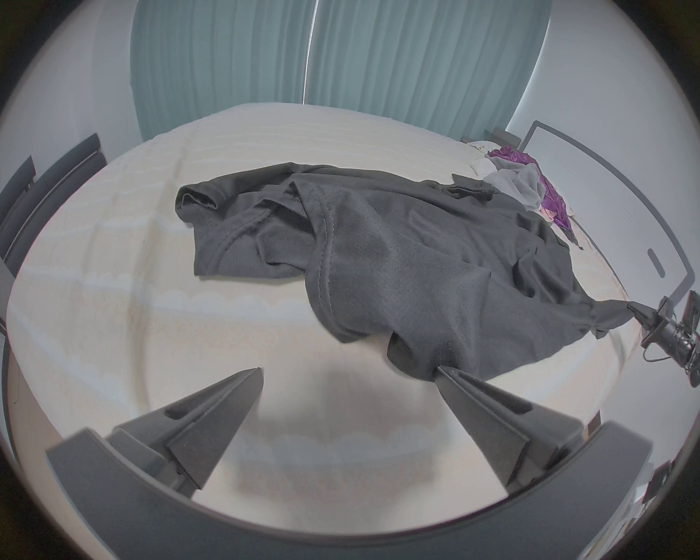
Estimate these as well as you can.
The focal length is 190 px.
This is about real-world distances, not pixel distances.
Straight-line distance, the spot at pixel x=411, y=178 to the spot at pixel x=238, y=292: 30 cm.
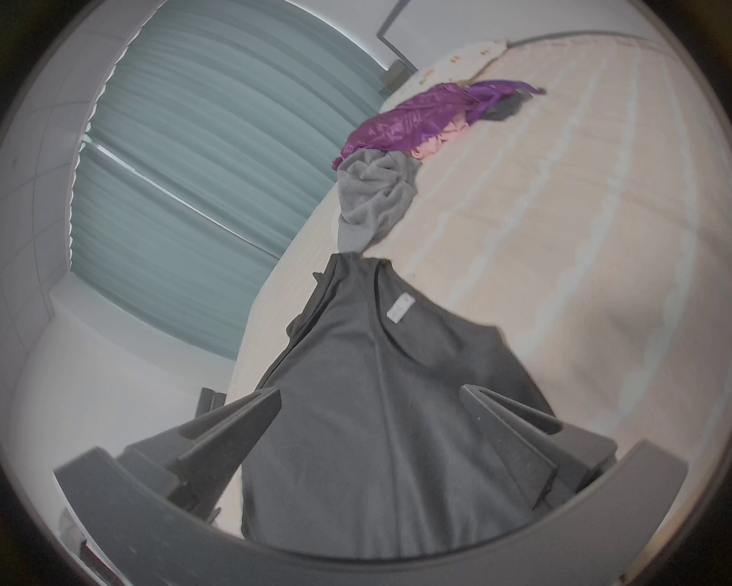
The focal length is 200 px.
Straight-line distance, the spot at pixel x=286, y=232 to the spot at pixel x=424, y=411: 163 cm.
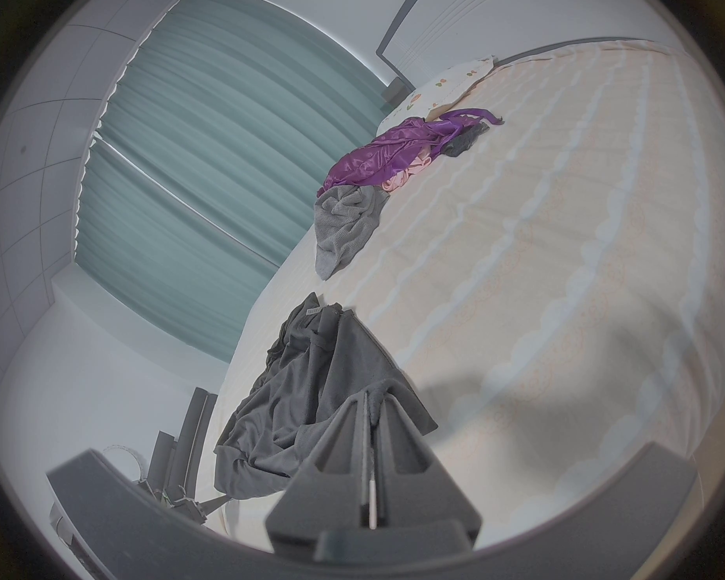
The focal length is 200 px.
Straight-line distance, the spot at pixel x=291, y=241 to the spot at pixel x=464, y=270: 166 cm.
